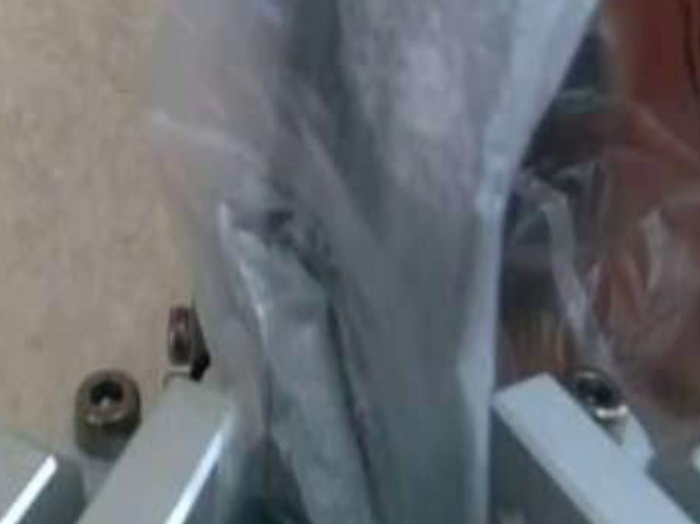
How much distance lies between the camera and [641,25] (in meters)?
0.177

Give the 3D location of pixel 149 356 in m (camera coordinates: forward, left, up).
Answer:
(0.421, 0.116, -0.041)

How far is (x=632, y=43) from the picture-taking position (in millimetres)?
182

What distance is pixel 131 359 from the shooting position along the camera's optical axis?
41.8 cm

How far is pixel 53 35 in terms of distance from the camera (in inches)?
15.15

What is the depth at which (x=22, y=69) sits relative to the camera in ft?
1.242

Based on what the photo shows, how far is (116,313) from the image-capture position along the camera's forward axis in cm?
41.4

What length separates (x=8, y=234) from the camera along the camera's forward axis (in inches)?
15.07

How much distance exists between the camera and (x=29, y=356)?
1.289ft

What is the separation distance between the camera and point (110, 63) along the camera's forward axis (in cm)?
40.0
